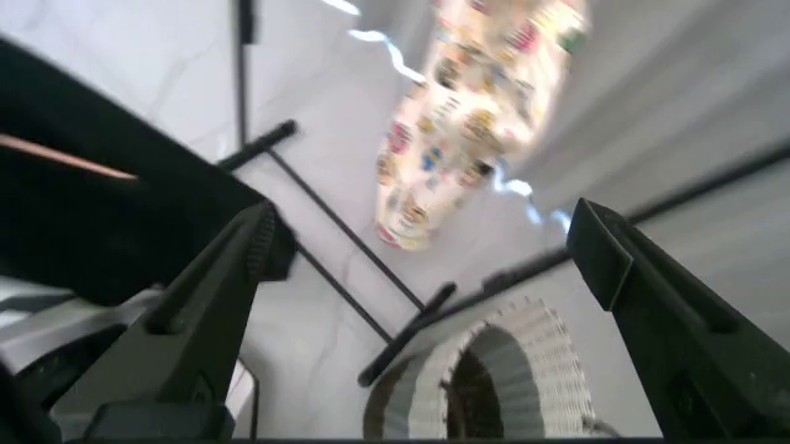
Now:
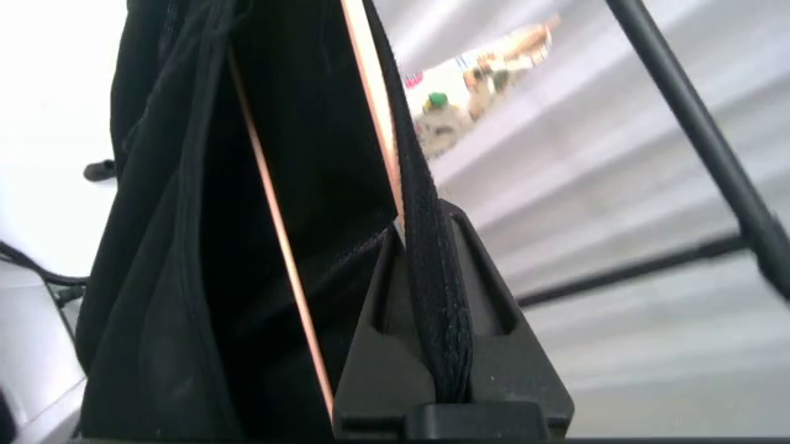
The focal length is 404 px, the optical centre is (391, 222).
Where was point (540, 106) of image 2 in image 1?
out of view
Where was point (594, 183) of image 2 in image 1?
[729, 26]
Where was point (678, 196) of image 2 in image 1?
out of view
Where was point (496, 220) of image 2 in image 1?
[602, 111]
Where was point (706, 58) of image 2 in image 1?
out of view
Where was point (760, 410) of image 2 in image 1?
out of view
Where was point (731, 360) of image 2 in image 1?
out of view
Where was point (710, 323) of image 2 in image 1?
out of view
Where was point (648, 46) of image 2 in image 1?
out of view
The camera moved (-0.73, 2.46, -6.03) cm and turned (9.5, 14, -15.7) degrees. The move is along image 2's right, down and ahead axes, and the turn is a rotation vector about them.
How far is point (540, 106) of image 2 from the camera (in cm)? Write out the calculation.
Same point in image 1: out of view, so can't triangulate
Depth ≈ 105.4 cm
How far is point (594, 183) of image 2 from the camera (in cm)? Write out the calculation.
Same point in image 1: (729, 26)
Lens distortion: small
Corrected for the turn = (729, 26) rotated by (-9.5, -14, 15.7) degrees = (601, 192)
Shift in y = 192 - 183 = 9 px, too small to triangulate
Depth ≈ 102.2 cm
